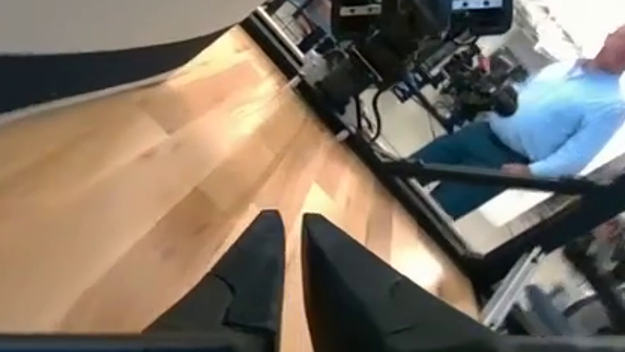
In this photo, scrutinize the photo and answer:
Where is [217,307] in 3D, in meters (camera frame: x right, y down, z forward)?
(-0.013, 0.017, 0.065)

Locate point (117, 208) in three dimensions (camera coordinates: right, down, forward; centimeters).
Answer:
(-12.1, 2.0, 29.2)

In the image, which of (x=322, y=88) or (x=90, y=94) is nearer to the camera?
(x=90, y=94)

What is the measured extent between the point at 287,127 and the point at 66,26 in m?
0.432

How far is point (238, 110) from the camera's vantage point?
523 mm

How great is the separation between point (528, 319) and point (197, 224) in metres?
0.711

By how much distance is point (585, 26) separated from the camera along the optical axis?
13.602ft

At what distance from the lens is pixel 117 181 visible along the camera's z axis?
0.307 m

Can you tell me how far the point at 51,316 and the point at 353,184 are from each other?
1.592 ft

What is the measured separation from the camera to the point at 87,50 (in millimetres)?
218

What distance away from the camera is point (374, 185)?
0.737 m

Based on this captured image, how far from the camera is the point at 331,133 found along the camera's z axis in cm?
73.6

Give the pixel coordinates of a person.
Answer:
(565,104)

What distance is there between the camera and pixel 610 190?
0.732 meters

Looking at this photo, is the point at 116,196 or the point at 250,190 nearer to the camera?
the point at 116,196

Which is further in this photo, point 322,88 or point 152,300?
point 322,88

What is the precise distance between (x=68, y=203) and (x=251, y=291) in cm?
23.3

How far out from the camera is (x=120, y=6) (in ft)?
0.646
